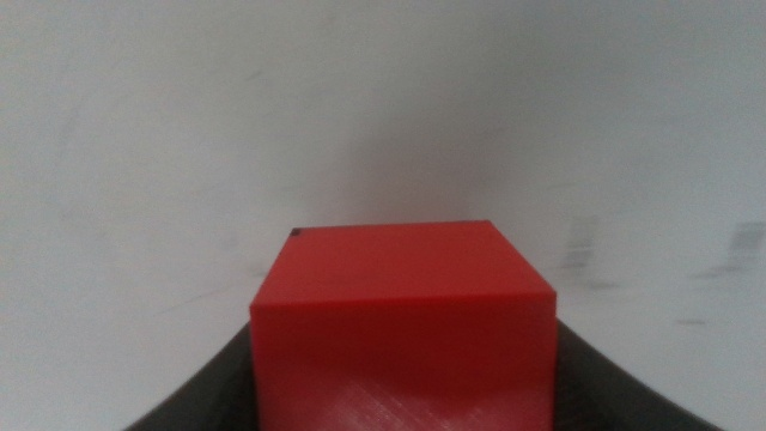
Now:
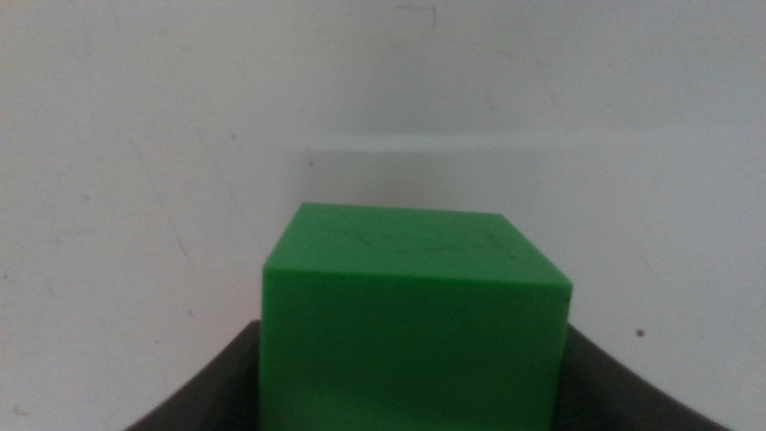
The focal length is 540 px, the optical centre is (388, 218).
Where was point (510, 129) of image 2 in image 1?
out of view
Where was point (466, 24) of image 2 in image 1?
out of view
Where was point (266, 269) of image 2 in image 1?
moved
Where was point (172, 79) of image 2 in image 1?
out of view
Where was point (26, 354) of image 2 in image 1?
[229, 183]
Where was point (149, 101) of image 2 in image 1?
out of view
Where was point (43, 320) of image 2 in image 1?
[251, 135]
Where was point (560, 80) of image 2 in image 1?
out of view
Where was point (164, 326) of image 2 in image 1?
[406, 143]
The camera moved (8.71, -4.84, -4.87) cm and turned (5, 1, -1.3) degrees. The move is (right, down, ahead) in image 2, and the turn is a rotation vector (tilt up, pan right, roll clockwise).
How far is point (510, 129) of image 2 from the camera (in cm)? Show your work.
In image 1: out of view, so can't triangulate
Depth ≈ 20.5 cm
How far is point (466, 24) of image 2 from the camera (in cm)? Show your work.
In image 1: out of view, so can't triangulate
Depth ≈ 20.0 cm
